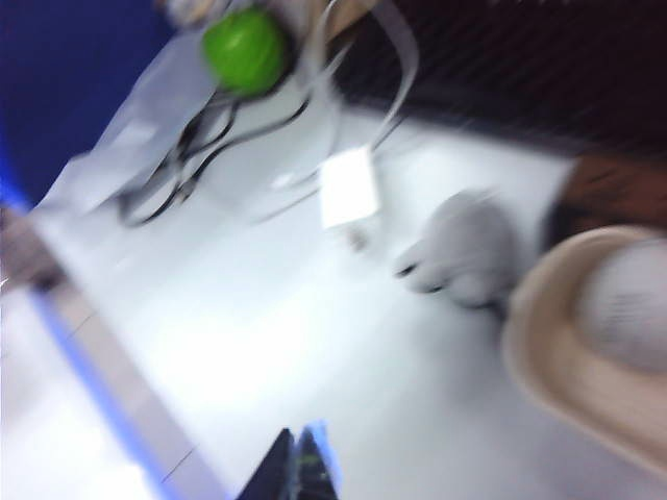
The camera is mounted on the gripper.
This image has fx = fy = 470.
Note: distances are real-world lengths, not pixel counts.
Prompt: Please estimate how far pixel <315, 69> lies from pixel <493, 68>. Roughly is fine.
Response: 0.21 meters

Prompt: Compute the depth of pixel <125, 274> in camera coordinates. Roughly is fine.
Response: 0.45 meters

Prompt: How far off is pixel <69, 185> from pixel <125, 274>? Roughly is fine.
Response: 0.10 meters

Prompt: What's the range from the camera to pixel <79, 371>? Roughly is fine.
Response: 0.41 meters

